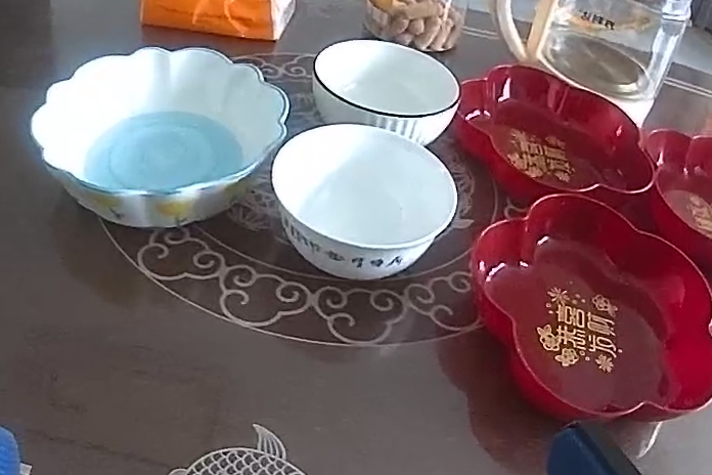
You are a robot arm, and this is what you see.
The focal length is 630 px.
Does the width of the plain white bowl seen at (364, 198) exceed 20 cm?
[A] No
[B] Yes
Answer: [A]
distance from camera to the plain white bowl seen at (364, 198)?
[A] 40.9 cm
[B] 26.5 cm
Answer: [A]
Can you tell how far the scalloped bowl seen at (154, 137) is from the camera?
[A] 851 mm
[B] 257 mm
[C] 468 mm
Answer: [C]
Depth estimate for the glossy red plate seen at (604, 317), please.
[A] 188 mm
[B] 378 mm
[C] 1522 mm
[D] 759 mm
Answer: [B]
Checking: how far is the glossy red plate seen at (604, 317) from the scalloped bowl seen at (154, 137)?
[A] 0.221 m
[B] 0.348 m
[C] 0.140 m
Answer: [B]
